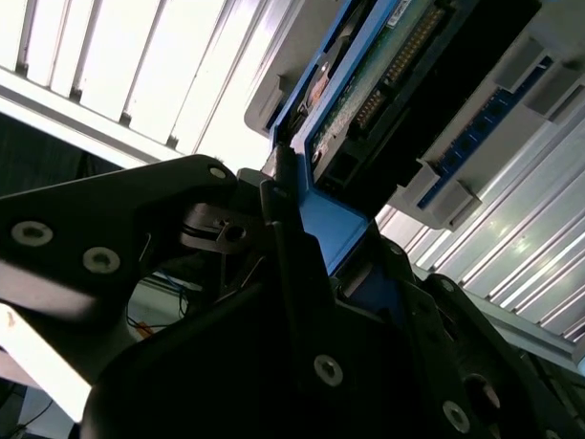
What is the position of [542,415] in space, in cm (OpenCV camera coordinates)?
(5.5, 4.3, 8.4)

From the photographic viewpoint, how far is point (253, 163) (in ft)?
1.049

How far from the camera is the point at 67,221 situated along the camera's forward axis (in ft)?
0.236

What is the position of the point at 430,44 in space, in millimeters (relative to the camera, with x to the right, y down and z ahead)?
(39, -49, 105)

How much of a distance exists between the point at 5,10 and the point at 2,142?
3.819 feet

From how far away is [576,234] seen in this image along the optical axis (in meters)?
0.363

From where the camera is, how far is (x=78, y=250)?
6.8 centimetres

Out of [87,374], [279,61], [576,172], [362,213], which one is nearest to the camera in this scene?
[87,374]

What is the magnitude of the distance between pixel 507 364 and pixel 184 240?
9.0 cm

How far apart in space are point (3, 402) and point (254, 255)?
2.034 meters

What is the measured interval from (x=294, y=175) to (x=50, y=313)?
0.092 meters

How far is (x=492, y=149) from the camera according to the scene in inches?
12.07

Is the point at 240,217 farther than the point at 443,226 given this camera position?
No

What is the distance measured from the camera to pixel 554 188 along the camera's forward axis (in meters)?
0.335

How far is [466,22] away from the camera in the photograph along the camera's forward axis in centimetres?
10.1

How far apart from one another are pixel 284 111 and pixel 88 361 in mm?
202

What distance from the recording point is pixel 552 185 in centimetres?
33.3

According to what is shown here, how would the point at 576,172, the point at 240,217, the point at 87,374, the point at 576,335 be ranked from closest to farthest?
the point at 87,374
the point at 240,217
the point at 576,172
the point at 576,335

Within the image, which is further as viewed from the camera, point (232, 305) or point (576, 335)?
point (576, 335)

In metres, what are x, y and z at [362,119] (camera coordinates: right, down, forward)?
(0.022, -0.032, 0.119)

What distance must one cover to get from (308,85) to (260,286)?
6.69 inches

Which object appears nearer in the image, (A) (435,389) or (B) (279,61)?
(A) (435,389)

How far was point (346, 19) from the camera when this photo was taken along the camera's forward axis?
206mm
